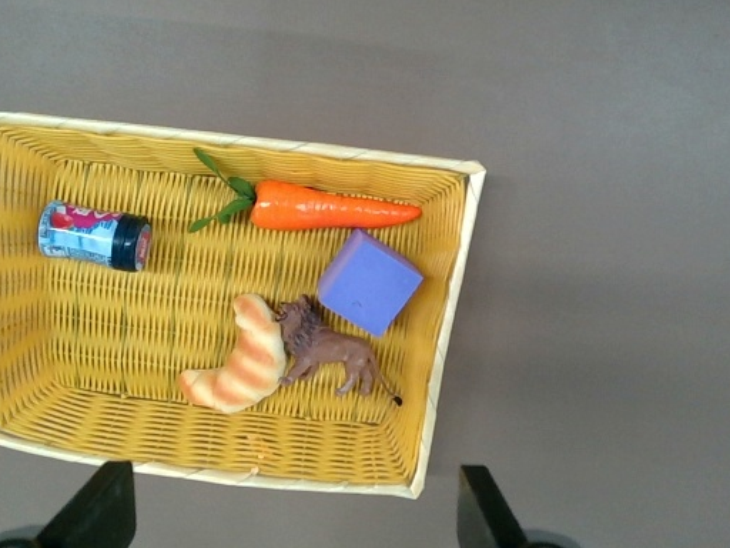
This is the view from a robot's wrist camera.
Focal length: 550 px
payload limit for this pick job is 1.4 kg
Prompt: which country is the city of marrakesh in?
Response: it's in morocco

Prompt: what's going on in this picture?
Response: a yellow basket on a plain grey surface holds a toy carrot, a purple block, a toy lion, a croissant and a small container with a dark lid, with two dark gripper fingers at the bottom edge.

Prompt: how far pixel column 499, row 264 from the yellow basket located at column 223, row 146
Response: 26.2 centimetres

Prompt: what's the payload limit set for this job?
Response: the payload limit is 1.4 kg.

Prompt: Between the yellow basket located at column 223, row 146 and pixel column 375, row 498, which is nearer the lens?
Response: the yellow basket located at column 223, row 146

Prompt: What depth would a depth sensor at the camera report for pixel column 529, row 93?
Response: 47.2 centimetres

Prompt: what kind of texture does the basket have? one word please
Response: woven

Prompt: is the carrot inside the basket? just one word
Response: yes

